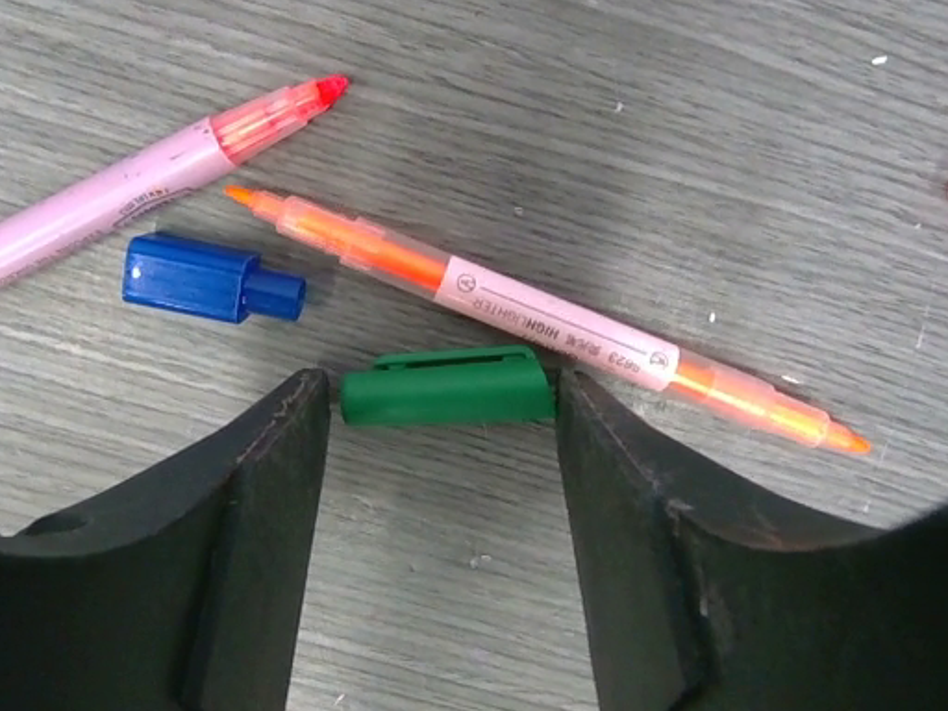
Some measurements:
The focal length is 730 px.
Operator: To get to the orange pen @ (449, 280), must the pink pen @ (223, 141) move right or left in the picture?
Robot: right
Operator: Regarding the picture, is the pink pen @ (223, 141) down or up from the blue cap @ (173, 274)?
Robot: up
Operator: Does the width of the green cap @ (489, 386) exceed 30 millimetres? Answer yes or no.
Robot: no
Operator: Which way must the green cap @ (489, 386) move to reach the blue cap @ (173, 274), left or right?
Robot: left
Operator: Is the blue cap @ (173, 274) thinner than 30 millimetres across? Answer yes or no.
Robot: yes
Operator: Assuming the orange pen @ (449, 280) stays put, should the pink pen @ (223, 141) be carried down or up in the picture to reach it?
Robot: down
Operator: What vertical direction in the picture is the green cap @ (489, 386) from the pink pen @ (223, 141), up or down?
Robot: down
